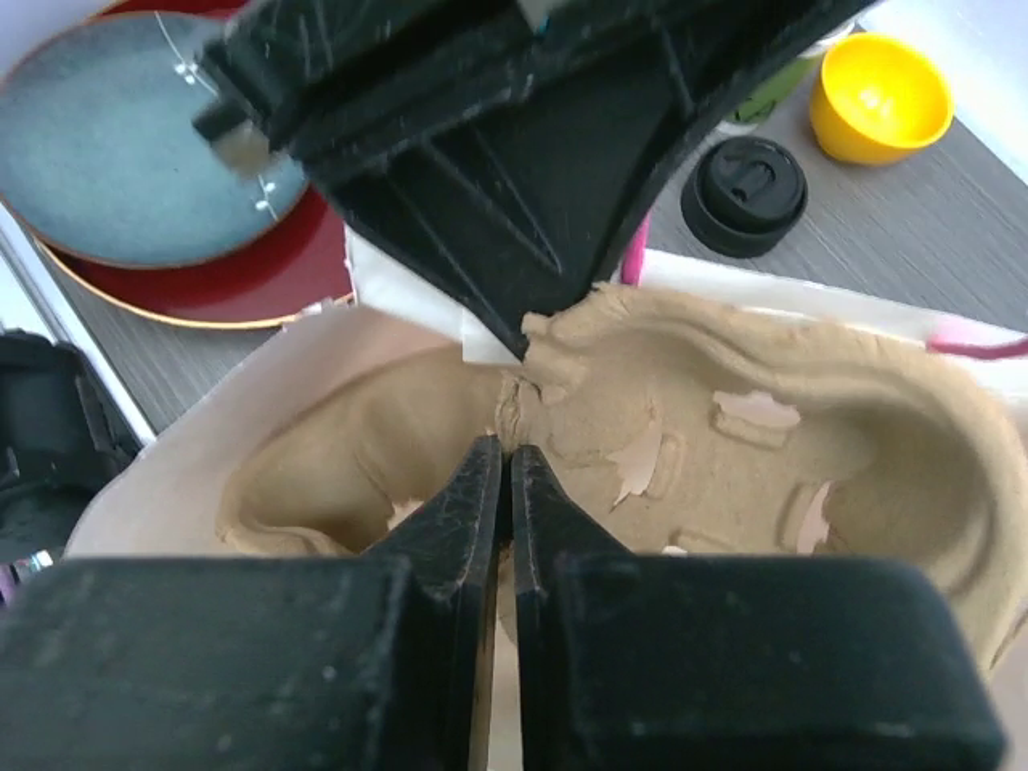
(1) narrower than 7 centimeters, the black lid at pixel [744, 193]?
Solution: No
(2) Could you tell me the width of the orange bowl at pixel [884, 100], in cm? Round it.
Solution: 11 centimeters
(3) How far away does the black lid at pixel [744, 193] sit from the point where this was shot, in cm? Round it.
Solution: 46 centimeters
